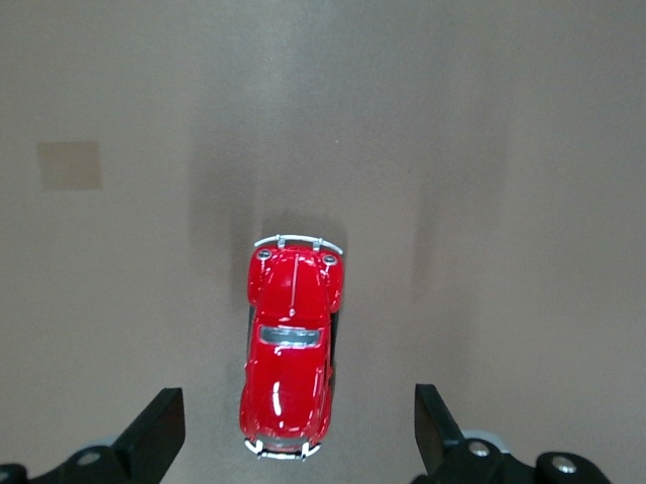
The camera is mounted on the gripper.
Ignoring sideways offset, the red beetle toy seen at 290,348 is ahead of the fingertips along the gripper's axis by 1 cm.
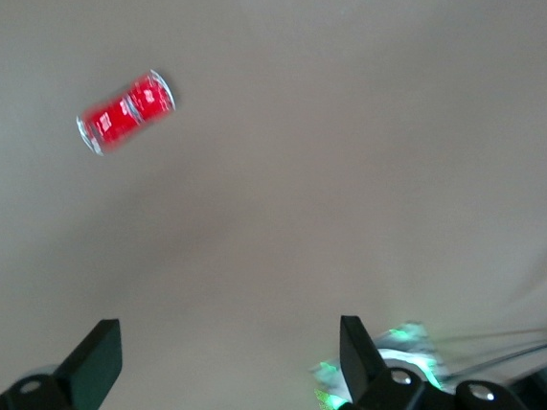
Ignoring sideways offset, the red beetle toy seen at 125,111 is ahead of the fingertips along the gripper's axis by 29 cm.
